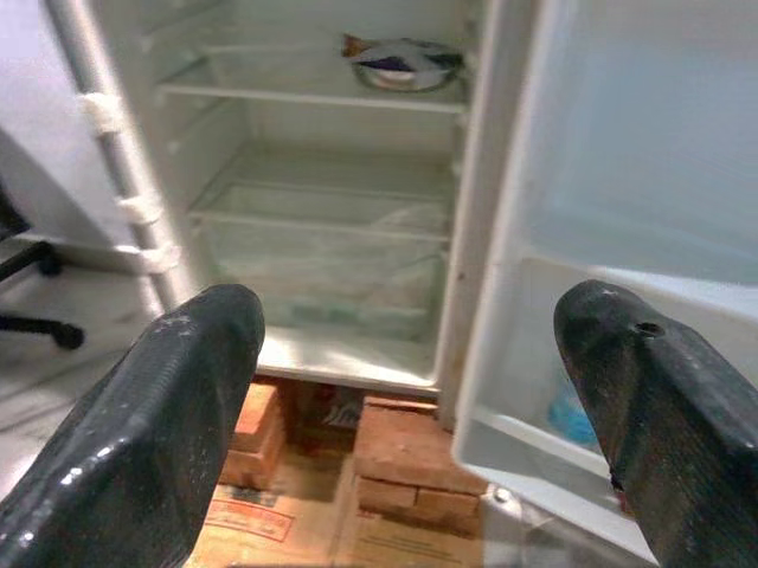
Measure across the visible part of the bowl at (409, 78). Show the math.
True size ≈ 11.3 cm
Opposite edges: (356, 76), (452, 81)
Size in pixels = √((452 - 356)² + (81 - 76)²) = 96 px
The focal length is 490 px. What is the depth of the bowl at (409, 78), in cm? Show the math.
Depth = focal length × true size / size in pixels = 490 × 11.3 / 96 = 57.7 cm
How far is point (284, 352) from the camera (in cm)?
79.0
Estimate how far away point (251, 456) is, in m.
0.781
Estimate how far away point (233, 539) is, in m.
0.792
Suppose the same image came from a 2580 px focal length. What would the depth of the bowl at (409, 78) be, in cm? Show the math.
Depth = focal length × true size / size in pixels = 2580 × 11.3 / 96 = 303.7 cm
